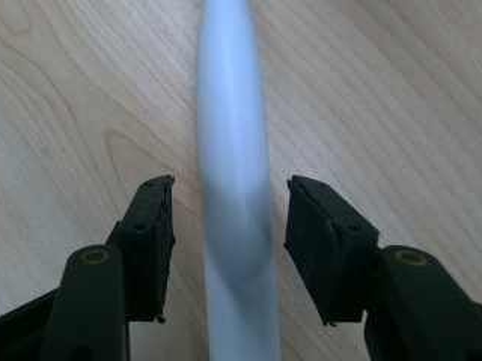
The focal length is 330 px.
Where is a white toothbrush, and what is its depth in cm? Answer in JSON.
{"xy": [231, 115], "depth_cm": 11.2}
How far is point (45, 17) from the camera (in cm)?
13.2
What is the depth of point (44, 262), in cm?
13.1
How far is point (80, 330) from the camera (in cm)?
5.0
